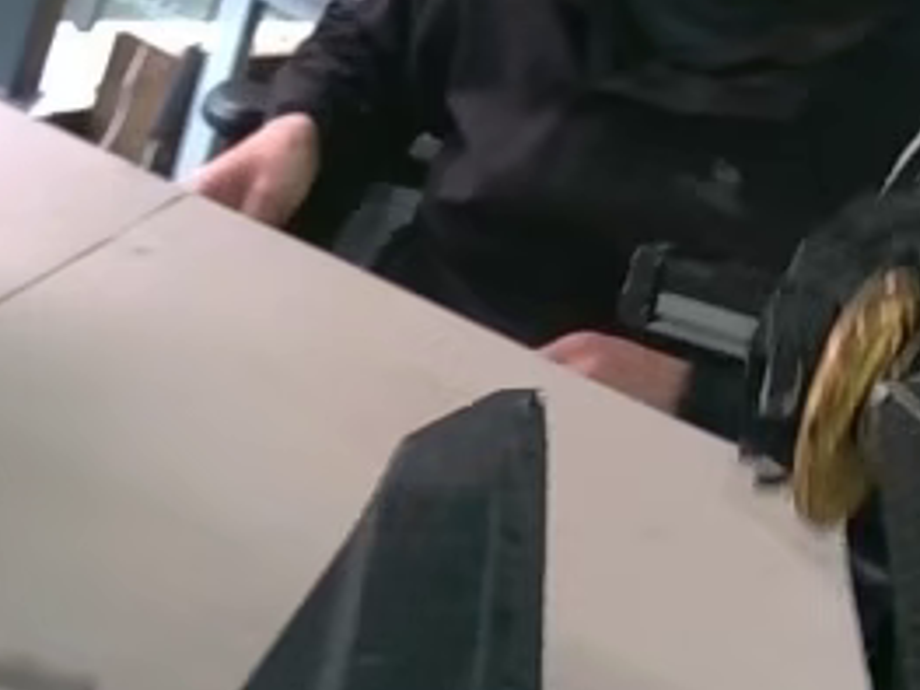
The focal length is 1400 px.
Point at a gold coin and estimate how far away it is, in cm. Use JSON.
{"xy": [876, 330], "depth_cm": 13.2}
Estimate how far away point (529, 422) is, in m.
0.086
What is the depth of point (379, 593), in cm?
7.0
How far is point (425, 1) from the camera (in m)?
0.963
